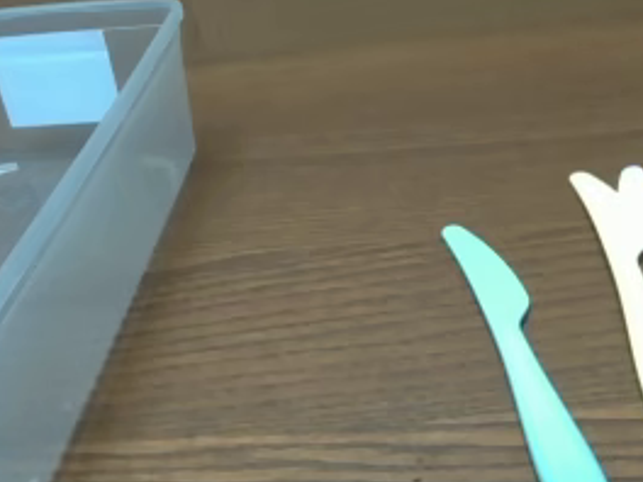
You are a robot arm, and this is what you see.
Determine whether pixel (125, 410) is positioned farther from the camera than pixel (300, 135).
no
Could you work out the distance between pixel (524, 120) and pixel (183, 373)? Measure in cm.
27.3
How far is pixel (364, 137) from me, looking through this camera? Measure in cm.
50.5
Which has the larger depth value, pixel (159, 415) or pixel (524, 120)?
pixel (524, 120)
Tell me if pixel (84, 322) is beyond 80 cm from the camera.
no
